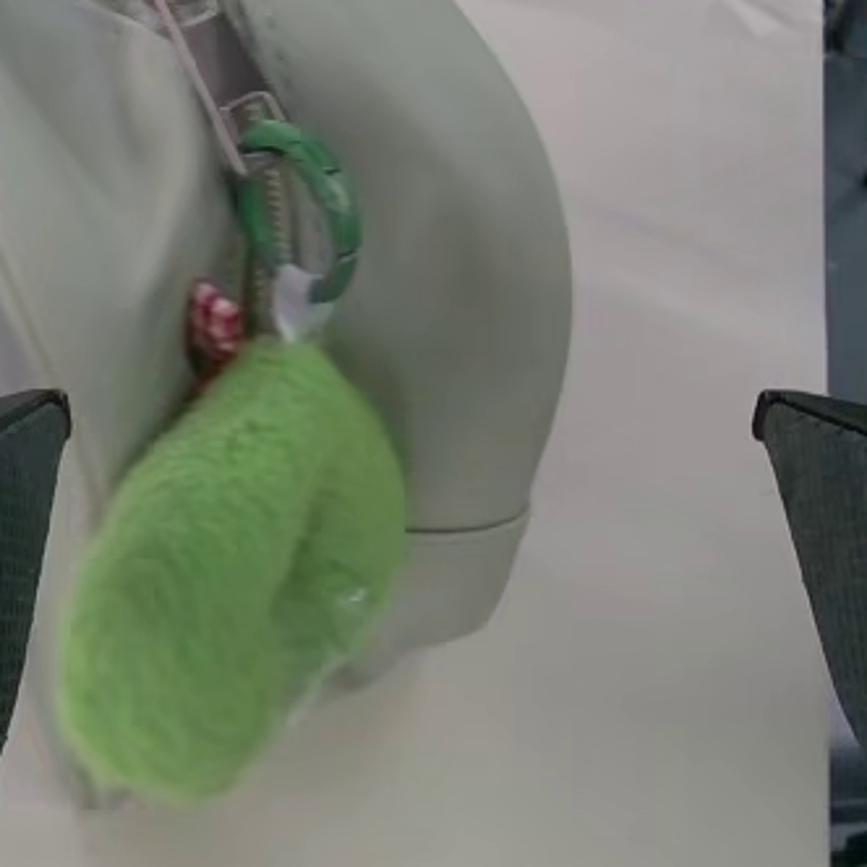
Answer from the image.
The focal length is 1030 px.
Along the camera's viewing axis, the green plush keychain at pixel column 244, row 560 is 0.120 metres out.
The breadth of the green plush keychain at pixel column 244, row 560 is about 0.057 metres.
